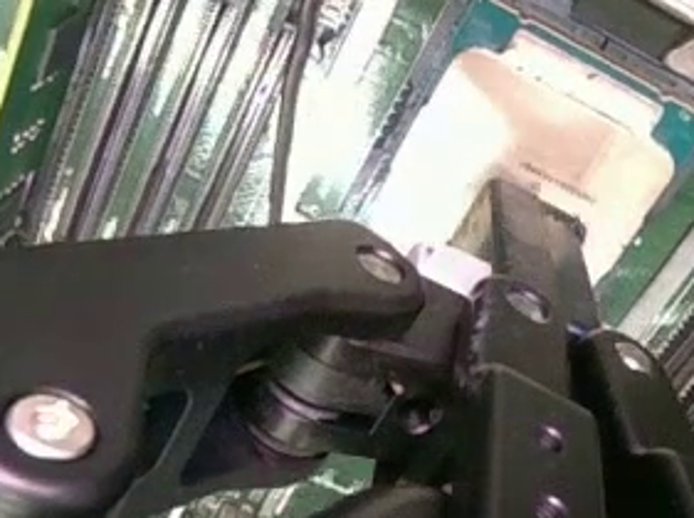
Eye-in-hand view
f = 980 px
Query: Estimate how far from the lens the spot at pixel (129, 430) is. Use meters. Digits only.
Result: 0.075
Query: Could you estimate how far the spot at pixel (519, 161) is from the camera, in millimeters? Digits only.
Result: 166
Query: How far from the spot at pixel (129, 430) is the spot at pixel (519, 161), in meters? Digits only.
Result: 0.106
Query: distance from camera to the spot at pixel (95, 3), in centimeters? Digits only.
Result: 16.7
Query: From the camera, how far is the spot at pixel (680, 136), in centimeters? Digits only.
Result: 16.4
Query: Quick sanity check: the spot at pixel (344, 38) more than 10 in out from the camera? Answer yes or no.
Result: No
